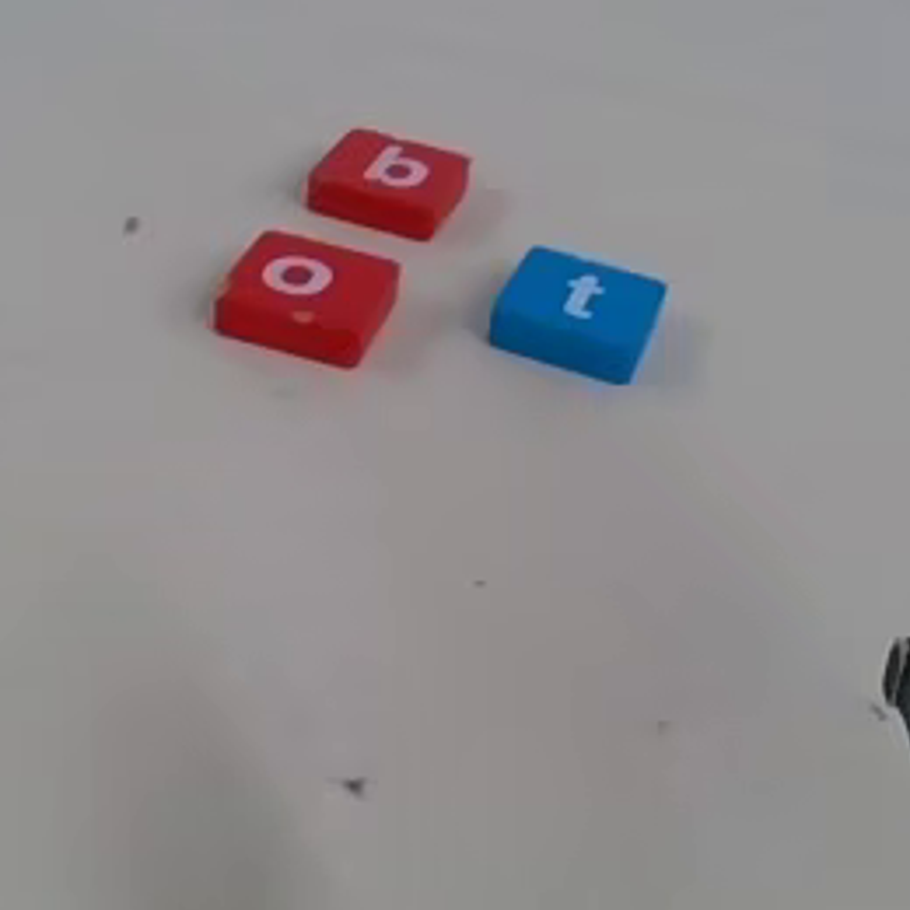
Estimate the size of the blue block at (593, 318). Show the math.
Real size ≈ 3.1 cm
Edges: (503, 290), (650, 336)
Apparent size = √((650 - 503)² + (336 - 290)²) = 154 px
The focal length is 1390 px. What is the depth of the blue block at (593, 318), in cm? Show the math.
Distance from the camera = focal length · real size / apparent size = 1390 · 3.1 / 154 = 28.0 cm
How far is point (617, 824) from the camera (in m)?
0.19
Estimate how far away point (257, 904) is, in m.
0.18
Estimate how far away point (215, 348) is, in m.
0.28
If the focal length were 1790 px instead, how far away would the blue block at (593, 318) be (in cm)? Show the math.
Distance from the camera = focal length · real size / apparent size = 1790 · 3.1 / 154 = 36.0 cm
